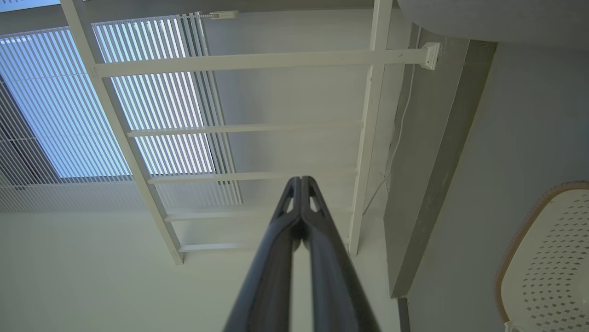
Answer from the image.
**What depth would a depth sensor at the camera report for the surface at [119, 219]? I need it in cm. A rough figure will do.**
120

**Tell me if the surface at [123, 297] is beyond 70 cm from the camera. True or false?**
true

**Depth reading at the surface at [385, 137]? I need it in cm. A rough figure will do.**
105

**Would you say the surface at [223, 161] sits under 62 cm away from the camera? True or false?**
false

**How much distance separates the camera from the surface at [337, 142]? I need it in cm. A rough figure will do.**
107

